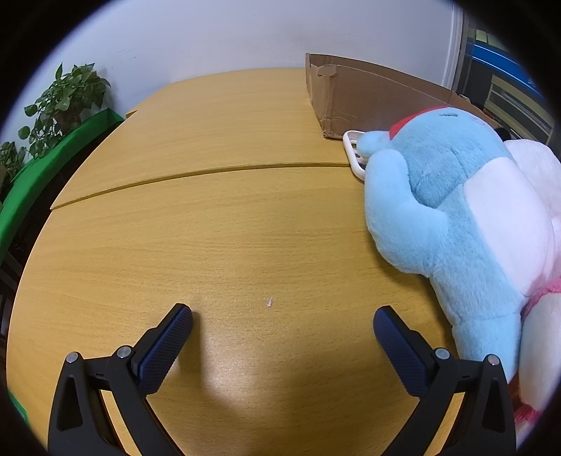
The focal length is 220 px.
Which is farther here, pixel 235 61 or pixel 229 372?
pixel 235 61

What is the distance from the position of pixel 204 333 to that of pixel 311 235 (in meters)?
0.098

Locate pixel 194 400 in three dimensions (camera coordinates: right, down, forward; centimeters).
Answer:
(-4.8, 8.9, 8.9)

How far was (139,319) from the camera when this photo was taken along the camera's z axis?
11.6 cm

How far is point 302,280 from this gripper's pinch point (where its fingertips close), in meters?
0.017

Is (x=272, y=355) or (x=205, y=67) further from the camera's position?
(x=205, y=67)

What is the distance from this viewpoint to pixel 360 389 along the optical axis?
0.093 meters

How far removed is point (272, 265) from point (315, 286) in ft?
0.101

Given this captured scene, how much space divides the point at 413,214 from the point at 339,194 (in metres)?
0.087

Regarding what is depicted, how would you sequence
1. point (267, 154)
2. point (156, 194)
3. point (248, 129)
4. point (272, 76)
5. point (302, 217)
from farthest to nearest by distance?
point (272, 76) > point (248, 129) > point (267, 154) > point (156, 194) > point (302, 217)

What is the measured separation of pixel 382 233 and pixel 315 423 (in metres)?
0.112

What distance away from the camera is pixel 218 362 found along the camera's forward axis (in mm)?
104

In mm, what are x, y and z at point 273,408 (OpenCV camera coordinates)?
(-4, 88, 88)

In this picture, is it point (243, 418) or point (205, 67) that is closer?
point (243, 418)

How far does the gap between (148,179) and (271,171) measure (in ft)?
0.464

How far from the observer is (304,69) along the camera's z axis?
638 mm

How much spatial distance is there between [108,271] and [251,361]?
13.8 centimetres

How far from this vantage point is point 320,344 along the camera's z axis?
0.362 feet

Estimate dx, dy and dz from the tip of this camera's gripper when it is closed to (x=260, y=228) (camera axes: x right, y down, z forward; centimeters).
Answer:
(-1.5, -4.3, 3.0)

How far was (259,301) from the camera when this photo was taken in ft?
0.415

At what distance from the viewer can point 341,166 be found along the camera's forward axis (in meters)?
0.210

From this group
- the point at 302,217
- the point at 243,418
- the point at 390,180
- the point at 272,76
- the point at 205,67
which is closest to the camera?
the point at 243,418

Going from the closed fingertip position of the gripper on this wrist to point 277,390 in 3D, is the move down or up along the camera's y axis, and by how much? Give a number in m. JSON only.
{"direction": "down", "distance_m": 0.045}

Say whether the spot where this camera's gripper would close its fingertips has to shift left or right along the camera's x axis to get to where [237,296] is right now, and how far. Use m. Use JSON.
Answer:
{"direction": "left", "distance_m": 0.027}

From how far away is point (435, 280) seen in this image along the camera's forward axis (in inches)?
3.91

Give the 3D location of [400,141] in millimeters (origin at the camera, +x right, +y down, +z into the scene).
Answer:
(88, -72, 130)

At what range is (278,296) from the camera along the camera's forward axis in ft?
0.423
